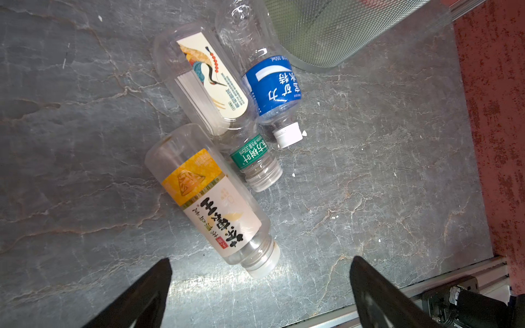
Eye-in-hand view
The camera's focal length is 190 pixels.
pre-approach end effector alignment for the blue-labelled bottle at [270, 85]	0.013 m to the right, 0.069 m up
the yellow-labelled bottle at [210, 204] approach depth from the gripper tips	0.063 m
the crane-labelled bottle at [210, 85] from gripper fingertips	0.143 m
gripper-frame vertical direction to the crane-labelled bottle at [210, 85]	up
